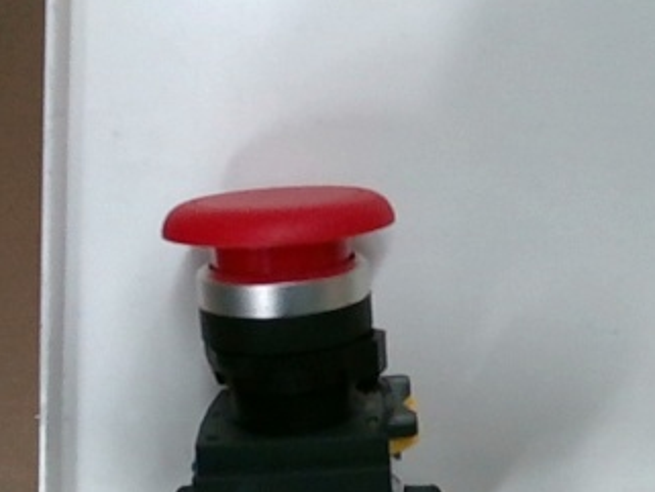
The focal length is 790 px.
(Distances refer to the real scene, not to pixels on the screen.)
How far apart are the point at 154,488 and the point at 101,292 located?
0.143 ft

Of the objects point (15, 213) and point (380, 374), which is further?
point (15, 213)

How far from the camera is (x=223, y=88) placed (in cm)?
15.5

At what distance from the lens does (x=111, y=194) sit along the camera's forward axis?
0.517 feet

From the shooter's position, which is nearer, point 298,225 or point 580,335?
point 298,225

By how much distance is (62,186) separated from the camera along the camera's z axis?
0.510ft

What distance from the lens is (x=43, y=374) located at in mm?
157

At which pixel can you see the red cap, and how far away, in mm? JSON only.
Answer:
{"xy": [278, 223], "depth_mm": 124}

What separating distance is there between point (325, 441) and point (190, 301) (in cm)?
4.8

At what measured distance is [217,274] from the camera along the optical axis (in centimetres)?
13.2

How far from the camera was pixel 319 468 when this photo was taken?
128mm

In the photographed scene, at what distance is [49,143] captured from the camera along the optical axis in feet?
0.50

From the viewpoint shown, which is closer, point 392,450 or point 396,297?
point 392,450

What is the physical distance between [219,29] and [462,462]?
0.338ft

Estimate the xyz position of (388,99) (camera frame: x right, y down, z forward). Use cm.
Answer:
(1.2, -2.9, 15.6)

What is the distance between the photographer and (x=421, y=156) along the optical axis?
15.8cm

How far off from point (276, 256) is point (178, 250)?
39 mm

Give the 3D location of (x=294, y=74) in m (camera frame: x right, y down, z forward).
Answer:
(-0.006, -0.034, 0.155)
